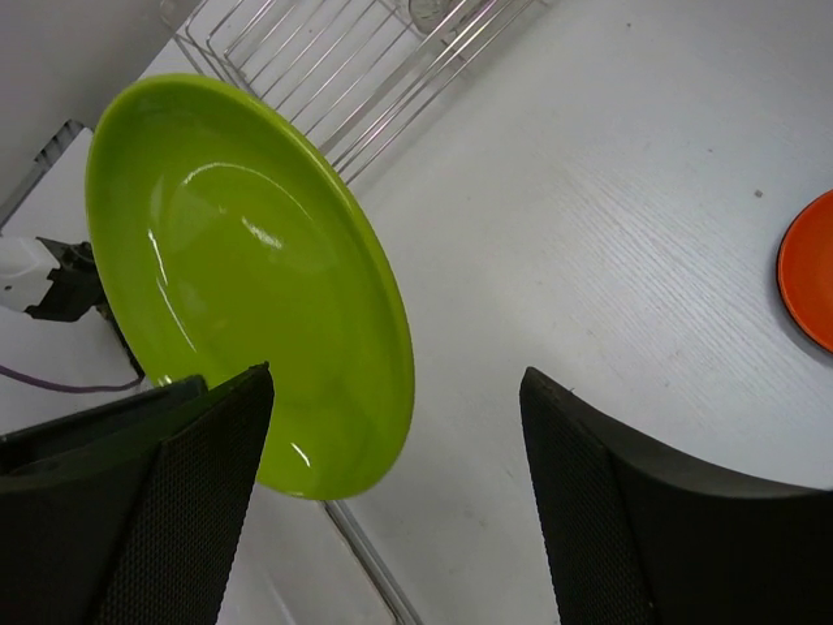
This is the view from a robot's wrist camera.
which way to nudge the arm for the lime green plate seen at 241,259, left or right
The lime green plate seen at 241,259? left.
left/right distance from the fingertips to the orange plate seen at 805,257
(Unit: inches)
Around 12.3 inches to the right.
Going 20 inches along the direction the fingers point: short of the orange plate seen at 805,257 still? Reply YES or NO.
NO.
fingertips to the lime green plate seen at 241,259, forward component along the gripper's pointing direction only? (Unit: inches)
About 2.3 inches.
